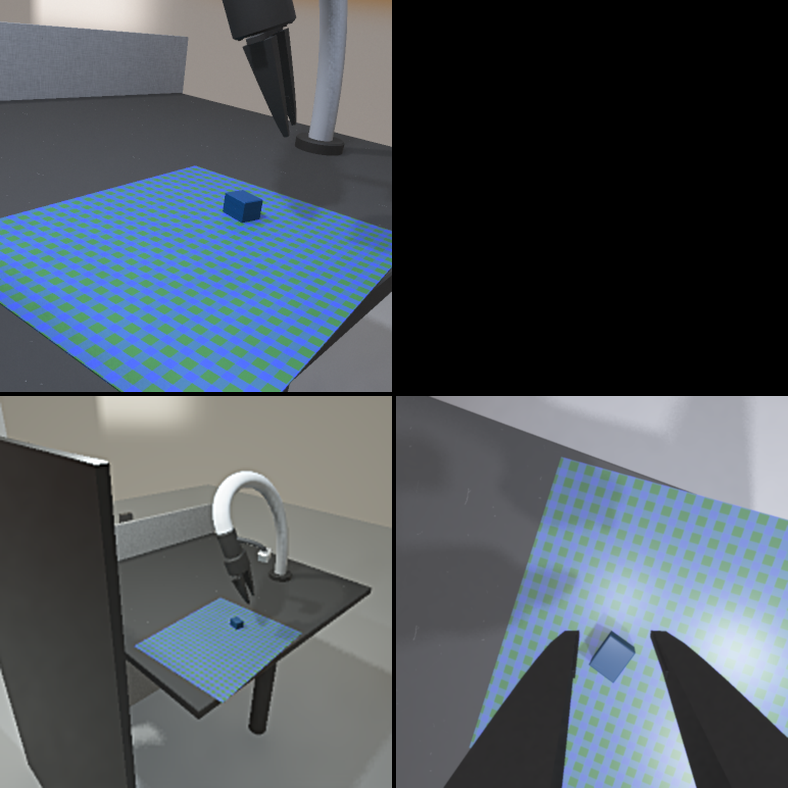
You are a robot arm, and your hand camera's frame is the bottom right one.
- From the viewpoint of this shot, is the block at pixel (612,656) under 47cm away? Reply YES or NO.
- YES
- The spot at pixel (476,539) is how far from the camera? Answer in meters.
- Approx. 0.259m
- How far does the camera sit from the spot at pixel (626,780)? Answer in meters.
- Approx. 0.241m
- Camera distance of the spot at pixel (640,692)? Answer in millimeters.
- Approx. 238mm
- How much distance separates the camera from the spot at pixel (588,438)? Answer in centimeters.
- Approx. 109.9cm
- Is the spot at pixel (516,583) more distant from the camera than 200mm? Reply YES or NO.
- YES
